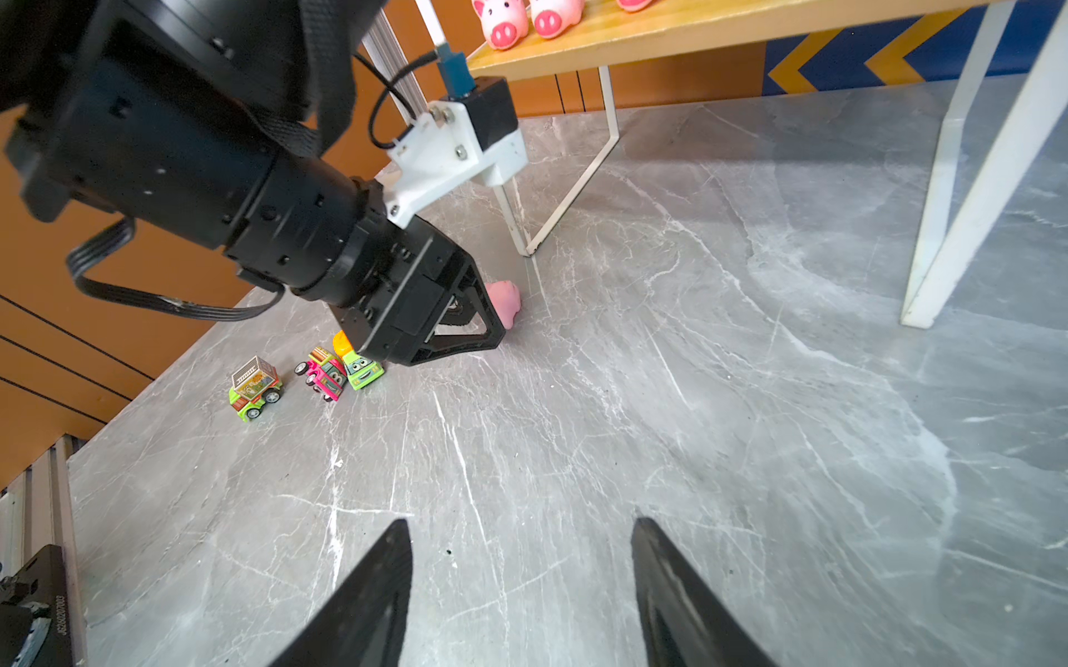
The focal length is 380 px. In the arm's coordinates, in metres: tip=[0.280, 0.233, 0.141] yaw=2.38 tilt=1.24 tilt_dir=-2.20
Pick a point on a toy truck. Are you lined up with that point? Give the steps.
Toy truck: at (257, 383)
Where the gripper would land, going straight down: (610, 613)
Offset right in the picture ≈ -0.309 m
Offset up in the picture ≈ 0.183 m
Picture right, in the arm's axes = (cos(yaw), sin(yaw)) = (cos(2.38), sin(2.38)) = (-0.724, 0.690)
Picture up, in the arm's axes = (-sin(yaw), cos(yaw)) = (-0.690, -0.724)
Move = offset right * picture right + offset up * picture up = -0.309 * (-0.724, 0.690) + 0.183 * (-0.690, -0.724) = (0.097, -0.346) m
Goal = tip + move = (0.280, 0.233) + (0.097, -0.346) = (0.377, -0.113) m
Length of the move = sqrt(0.097^2 + (-0.346)^2) = 0.359 m
Lined up (within 0.02 m)? 0.359 >= 0.02, so no
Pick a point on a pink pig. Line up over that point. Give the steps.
Pink pig: at (513, 26)
Where the gripper would land, going straight down: (610, 613)
Offset right in the picture ≈ 0.015 m (measured in the arm's xy plane; from this camera angle, the point appears left of the landing spot)
Offset up in the picture ≈ 0.271 m
Picture right, in the arm's axes = (cos(yaw), sin(yaw)) = (cos(2.38), sin(2.38)) = (-0.724, 0.690)
Picture up, in the arm's axes = (-sin(yaw), cos(yaw)) = (-0.690, -0.724)
Move = offset right * picture right + offset up * picture up = 0.015 * (-0.724, 0.690) + 0.271 * (-0.690, -0.724) = (-0.198, -0.186) m
Goal = tip + move = (0.280, 0.233) + (-0.198, -0.186) = (0.082, 0.047) m
Length of the move = sqrt((-0.198)^2 + (-0.186)^2) = 0.272 m
Lined up before moving (within 0.02 m)? 0.272 >= 0.02, so no
